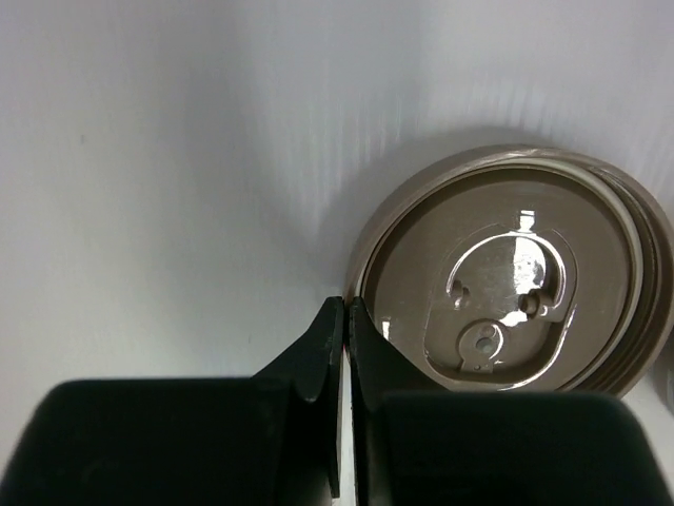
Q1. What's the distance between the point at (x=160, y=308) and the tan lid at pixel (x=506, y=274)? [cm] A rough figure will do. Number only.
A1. 13

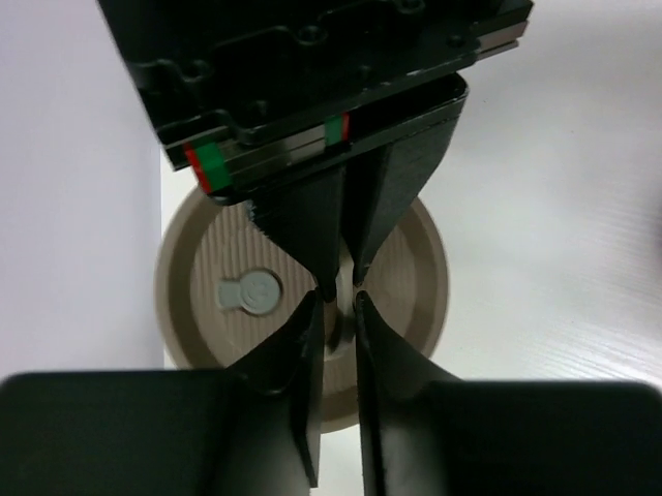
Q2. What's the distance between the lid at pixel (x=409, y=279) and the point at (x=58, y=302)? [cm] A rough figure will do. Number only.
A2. 52

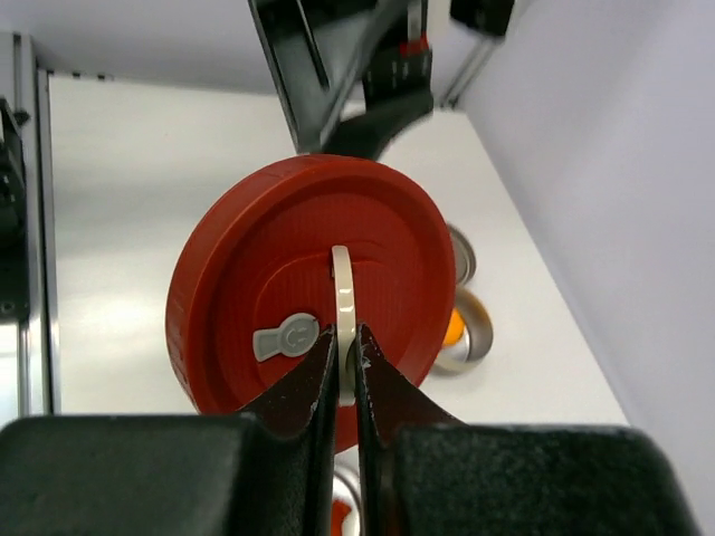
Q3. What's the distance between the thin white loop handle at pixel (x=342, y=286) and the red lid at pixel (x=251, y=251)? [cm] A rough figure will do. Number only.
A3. 3

